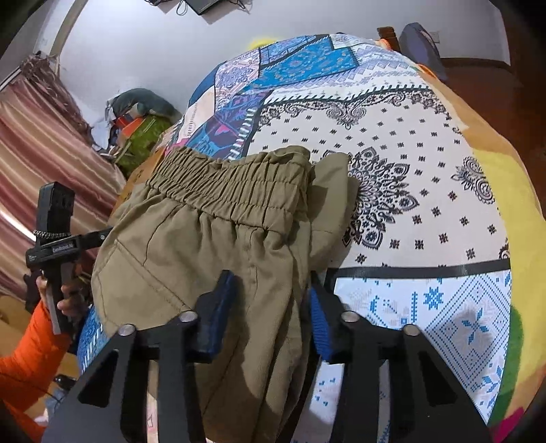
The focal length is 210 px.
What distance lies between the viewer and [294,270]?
113 millimetres

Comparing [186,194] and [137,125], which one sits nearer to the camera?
[186,194]

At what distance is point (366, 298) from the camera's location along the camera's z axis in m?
0.106

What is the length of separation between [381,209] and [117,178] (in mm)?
1948

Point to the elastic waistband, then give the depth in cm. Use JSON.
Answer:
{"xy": [232, 184], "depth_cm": 15.4}

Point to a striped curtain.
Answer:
(41, 164)

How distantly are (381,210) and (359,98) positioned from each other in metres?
0.162

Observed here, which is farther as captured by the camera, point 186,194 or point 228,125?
point 228,125

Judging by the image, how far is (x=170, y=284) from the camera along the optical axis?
120 mm

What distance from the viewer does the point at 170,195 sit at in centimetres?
16.8

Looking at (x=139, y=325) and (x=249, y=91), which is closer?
(x=139, y=325)

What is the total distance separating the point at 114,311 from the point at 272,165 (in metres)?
0.162

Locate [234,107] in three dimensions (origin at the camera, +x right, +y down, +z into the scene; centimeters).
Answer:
(-5.0, -18.7, 29.2)

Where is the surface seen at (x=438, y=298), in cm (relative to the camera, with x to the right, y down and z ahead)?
(9.9, 4.1, 8.6)

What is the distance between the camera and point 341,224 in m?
0.128

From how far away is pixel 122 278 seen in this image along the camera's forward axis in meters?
0.133

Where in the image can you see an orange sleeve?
(31, 348)

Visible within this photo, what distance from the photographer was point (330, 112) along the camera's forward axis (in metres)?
0.211

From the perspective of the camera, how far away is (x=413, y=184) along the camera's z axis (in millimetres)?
130

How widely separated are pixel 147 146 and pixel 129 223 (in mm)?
1548
